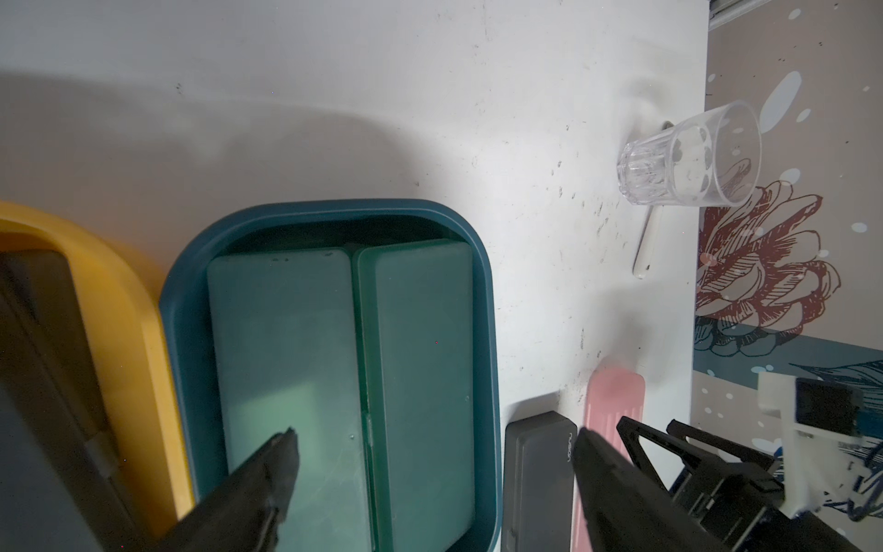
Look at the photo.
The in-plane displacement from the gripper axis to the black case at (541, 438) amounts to 3.8 inches to the right and 6.5 inches down.
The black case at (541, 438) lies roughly 9.0 inches from the fingertips.
